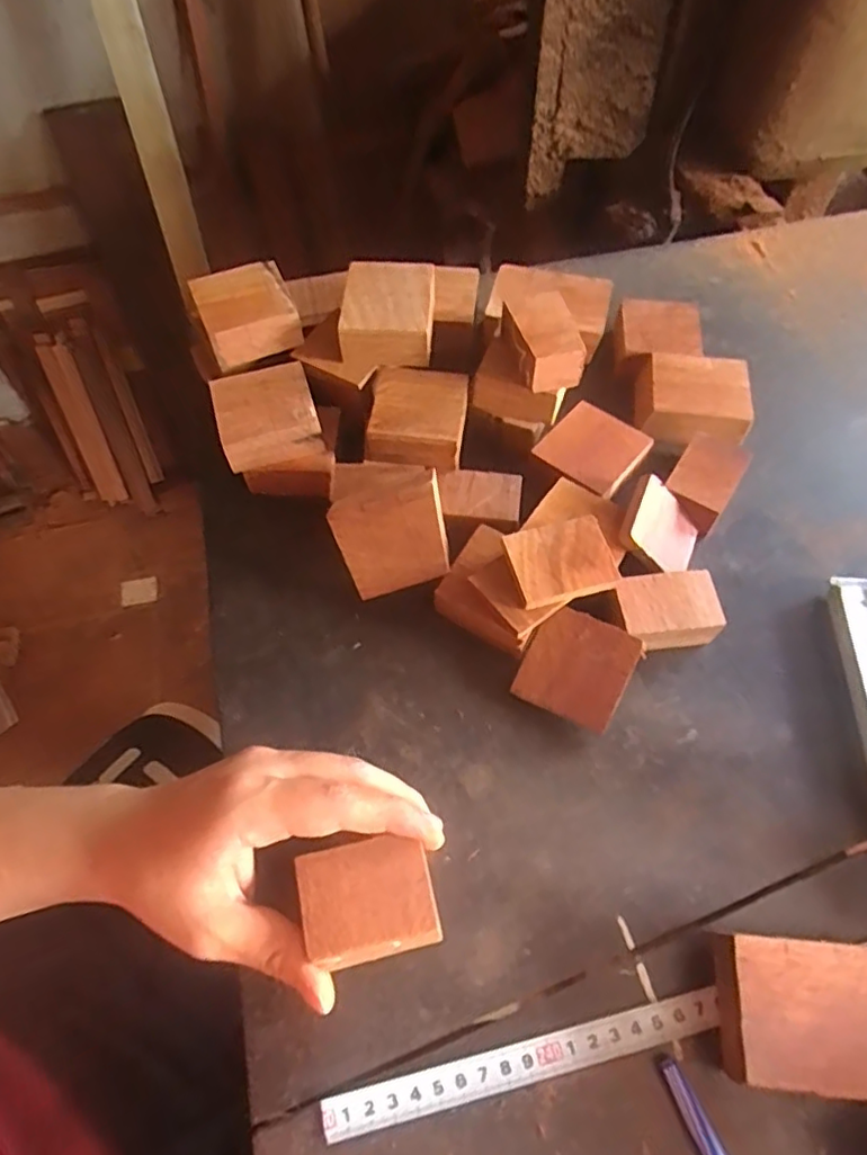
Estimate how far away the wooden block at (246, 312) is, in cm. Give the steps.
Opposite edges: (230, 269), (266, 359)
True size: about 6.2 cm
Apparent size = sqrt((266 - 230)^2 + (359 - 269)^2) = 97 px
Focal length: about 670 px
Distance from the camera = focal length * true size / apparent size = 670 * 6.2 / 97 = 42.8 cm
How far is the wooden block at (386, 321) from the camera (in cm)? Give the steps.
Opposite edges: (386, 262), (386, 367)
True size: about 6.7 cm
Apparent size = 367 - 262 = 105 px
Distance from the camera = focal length * true size / apparent size = 670 * 6.7 / 105 = 42.8 cm
